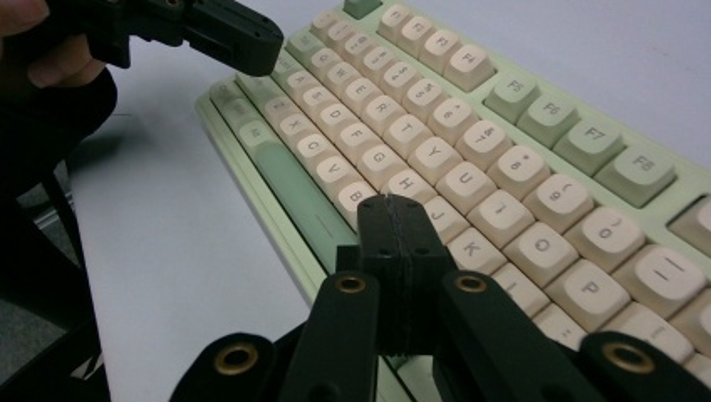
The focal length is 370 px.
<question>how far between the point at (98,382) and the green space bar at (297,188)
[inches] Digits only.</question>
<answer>9.5</answer>
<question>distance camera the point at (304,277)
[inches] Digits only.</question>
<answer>5.8</answer>
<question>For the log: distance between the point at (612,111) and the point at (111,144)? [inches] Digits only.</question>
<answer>12.3</answer>
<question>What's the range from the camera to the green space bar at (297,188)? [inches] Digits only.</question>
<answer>6.5</answer>
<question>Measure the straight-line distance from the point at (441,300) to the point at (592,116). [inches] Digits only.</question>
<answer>5.0</answer>
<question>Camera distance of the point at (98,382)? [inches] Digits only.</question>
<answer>10.6</answer>
